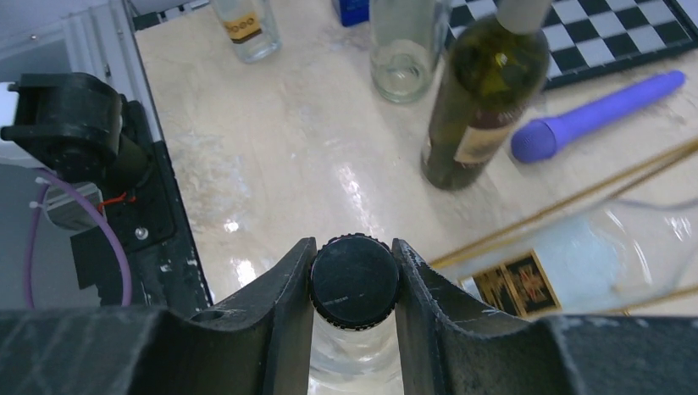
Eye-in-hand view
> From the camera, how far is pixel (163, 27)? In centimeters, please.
Somewhere near 54.0cm.
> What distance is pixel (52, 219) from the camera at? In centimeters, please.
Roughly 43.3cm.
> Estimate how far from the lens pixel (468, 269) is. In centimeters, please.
About 30.3cm from the camera.
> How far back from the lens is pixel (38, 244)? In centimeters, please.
About 42.5cm.
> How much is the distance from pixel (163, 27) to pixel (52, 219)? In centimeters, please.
Just about 30.2cm.
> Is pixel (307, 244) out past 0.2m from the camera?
no
